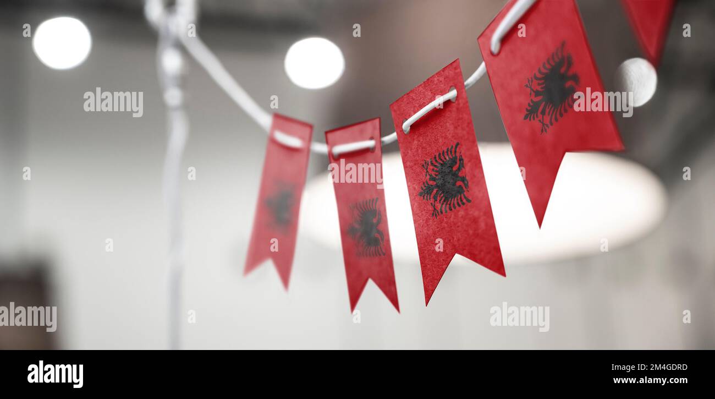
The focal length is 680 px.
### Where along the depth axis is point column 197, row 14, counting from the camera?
1.36m

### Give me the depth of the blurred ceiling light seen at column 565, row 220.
1.31m

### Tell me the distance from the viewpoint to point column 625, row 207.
1.32m

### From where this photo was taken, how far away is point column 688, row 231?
1.32m

